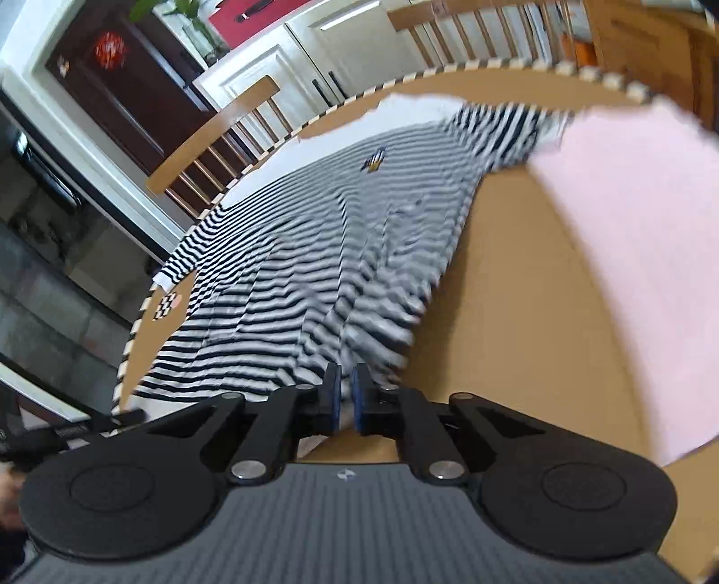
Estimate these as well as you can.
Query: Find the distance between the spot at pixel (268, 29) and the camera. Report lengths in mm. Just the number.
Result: 899
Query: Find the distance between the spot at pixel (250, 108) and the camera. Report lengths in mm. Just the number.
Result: 771
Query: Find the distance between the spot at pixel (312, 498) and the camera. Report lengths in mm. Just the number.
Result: 50
